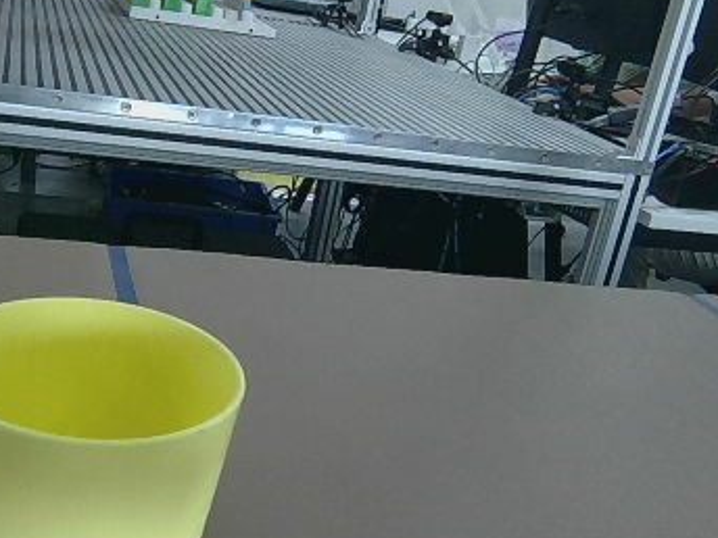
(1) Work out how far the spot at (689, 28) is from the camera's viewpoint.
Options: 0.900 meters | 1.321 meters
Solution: 1.321 meters
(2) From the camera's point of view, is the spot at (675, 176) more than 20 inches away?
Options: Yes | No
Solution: Yes
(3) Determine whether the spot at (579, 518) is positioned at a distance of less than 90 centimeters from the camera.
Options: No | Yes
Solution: Yes
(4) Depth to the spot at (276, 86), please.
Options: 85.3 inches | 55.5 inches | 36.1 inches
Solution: 55.5 inches
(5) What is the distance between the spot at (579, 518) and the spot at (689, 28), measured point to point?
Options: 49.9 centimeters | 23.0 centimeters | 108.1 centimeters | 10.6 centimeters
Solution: 108.1 centimeters
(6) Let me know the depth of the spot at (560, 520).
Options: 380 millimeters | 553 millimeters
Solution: 380 millimeters
